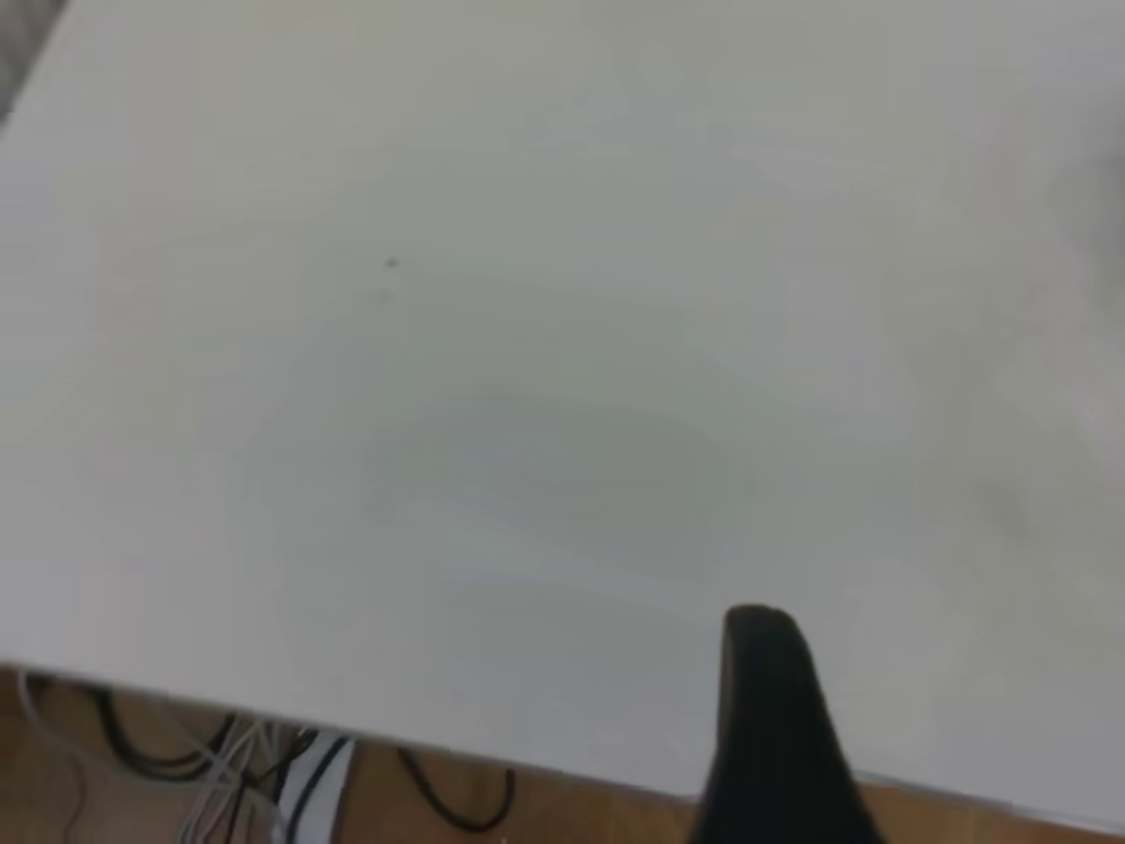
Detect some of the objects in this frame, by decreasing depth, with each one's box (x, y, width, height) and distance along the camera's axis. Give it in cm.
- black cable: [91, 689, 145, 93]; 137.2 cm
- white cable: [18, 672, 267, 172]; 136.5 cm

